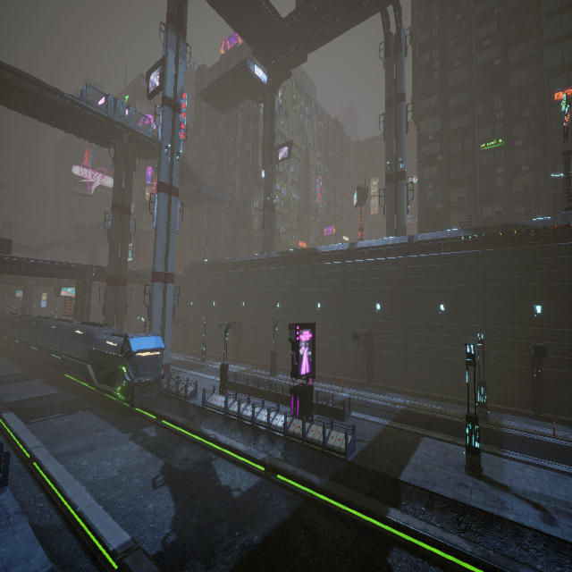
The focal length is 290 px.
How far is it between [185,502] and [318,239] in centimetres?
6806

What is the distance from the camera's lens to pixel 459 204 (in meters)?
34.0

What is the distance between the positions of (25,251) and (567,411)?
4200 inches

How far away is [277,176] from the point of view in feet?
203

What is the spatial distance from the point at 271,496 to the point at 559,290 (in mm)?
22958

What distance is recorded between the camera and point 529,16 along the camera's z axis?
3141 centimetres

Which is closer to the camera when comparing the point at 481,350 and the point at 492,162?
the point at 481,350

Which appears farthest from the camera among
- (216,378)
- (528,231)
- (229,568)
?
(216,378)

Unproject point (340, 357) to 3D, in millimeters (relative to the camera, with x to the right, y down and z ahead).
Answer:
(5636, 7407, 29812)

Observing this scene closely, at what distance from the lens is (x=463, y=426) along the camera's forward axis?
17406 mm

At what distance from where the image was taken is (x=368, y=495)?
12.0 metres

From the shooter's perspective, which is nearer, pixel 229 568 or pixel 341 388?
pixel 229 568

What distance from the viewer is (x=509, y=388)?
21422 mm

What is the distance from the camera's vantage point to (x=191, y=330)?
45.0 metres

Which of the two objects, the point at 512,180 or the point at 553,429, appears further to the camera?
the point at 512,180

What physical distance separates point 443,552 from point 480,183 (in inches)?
1348

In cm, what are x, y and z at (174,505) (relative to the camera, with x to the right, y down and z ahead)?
(-452, 891, 1161)

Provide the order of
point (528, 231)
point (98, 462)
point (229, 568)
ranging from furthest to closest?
point (528, 231), point (98, 462), point (229, 568)

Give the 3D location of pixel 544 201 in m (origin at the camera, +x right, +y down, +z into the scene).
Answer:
(26.24, -8.56, 29.00)

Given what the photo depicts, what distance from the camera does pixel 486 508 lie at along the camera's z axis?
10266 millimetres

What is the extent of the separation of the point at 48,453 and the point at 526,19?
56.4 metres

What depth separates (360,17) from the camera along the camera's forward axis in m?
33.7

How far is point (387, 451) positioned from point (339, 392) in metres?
9.71
